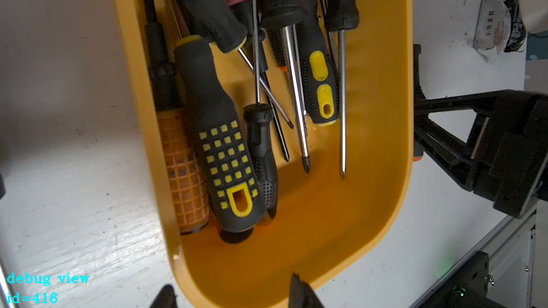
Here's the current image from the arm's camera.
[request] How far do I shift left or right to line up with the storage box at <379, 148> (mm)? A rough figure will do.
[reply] Seen from the wrist camera, the storage box at <379, 148> is offset from the fingertips by 97 millimetres to the right.
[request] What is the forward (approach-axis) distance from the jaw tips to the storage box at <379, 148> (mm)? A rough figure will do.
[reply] Ignoring sideways offset, the storage box at <379, 148> is ahead of the fingertips along the gripper's pointing direction by 104 millimetres.
